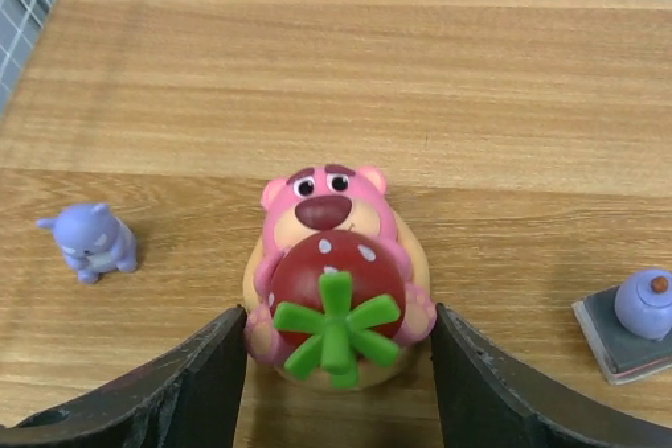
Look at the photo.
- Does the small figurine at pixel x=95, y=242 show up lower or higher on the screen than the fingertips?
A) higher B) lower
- A
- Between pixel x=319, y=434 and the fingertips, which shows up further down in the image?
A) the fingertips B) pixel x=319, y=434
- B
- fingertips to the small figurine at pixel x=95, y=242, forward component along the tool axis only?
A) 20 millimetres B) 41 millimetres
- A
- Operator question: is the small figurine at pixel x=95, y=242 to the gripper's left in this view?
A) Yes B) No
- A
